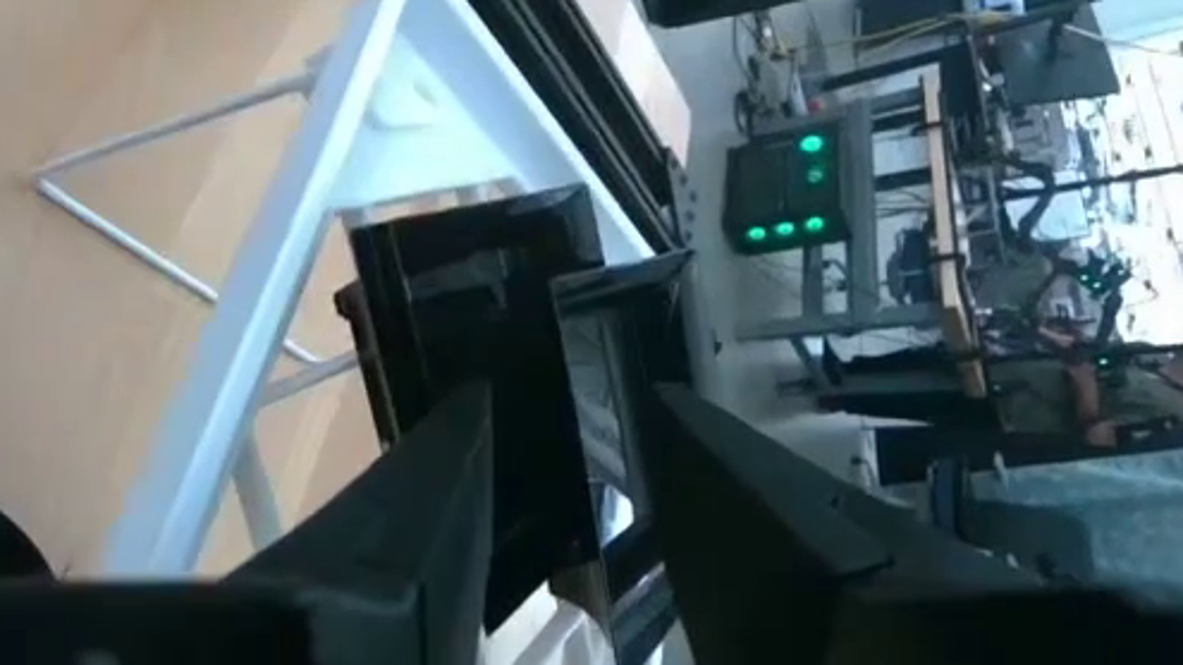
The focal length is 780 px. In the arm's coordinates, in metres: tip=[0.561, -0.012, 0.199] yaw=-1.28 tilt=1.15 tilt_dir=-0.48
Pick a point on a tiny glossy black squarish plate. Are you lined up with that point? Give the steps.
Tiny glossy black squarish plate: at (474, 319)
Spot straight below the gripper: (530, 428)
Error right in the picture ≈ -0.008 m
Error up in the picture ≈ 0.016 m
Picture right, in the arm's axes = (cos(yaw), sin(yaw)) = (cos(-1.28), sin(-1.28)) = (0.287, -0.958)
Picture up, in the arm's axes = (-sin(yaw), cos(yaw)) = (0.958, 0.287)
Move = error right · picture right + error up · picture up = -0.008 · (0.287, -0.958) + 0.016 · (0.958, 0.287) = (0.013, 0.012) m
New position = tip + move = (0.561, -0.012) + (0.013, 0.012) = (0.574, 0.000) m
Distance to move = √(0.013² + 0.012²) = 0.018 m
Lined up (within 0.02 m)? 0.018 < 0.02, so yes
